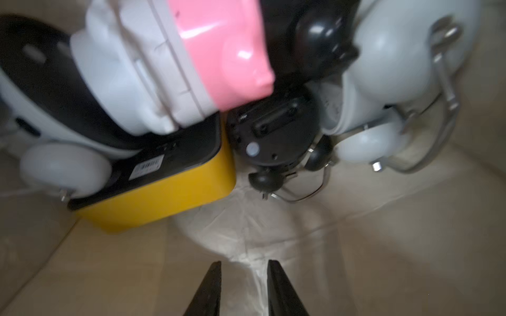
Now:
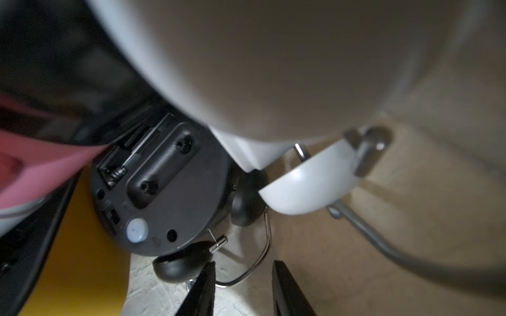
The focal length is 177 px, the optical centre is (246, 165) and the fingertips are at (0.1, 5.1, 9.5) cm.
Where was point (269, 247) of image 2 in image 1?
[323, 186]
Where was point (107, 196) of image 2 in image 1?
[237, 127]
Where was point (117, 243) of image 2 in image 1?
[238, 153]
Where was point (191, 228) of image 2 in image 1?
[287, 155]
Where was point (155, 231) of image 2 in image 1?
[264, 152]
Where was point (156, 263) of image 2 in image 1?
[251, 175]
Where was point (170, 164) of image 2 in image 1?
[279, 120]
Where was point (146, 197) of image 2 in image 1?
[260, 134]
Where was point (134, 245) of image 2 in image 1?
[248, 157]
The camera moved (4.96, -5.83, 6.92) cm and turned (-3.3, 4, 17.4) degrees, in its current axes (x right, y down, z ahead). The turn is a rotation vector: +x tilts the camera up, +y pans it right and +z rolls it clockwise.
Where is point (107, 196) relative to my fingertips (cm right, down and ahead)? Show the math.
Match in image 1: (237, 127)
Lens distortion: small
Corrected for the turn = (237, 127) rotated by (3.3, -4, -17.4) degrees = (212, 122)
Parallax in x = 212 − 107 = 105 px
Pixels from centre = 212 − 246 = -34 px
Depth = (focal length × move right − pixels from centre × move ahead) ÷ parallax = (177 × 4.96 − (-34) × 6.92) ÷ 105 = (877.92 − (-235.28)) ÷ 105 = 1113.2 ÷ 105 = 10.6 cm
Right of the camera ≈ -8.3 cm
Down from the camera ≈ 1.7 cm
Offset = (right, down, depth) − fingertips = (-8.3, 1.7, 10.6) − (0.1, 5.1, 9.5) = (-8.4, -3.4, 1.1) cm
Between the fingers? no
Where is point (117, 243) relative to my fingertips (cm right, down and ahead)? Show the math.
Match in image 1: (238, 153)
Lens distortion: small
Corrected for the turn = (238, 153) rotated by (3.3, -4, -17.4) degrees = (221, 148)
Parallax in x = 221 − 117 = 104 px
Pixels from centre = 221 − 246 = -25 px
Depth = (focal length × move right − pixels from centre × move ahead) ÷ parallax = (177 × 4.96 − (-25) × 6.92) ÷ 104 = (877.92 − (-173)) ÷ 104 = 1050.92 ÷ 104 = 10.1 cm
Right of the camera ≈ -7.3 cm
Down from the camera ≈ 4.1 cm
Offset = (right, down, depth) − fingertips = (-7.3, 4.1, 10.1) − (0.1, 5.1, 9.5) = (-7.4, -1.0, 0.6) cm
Between the fingers? no
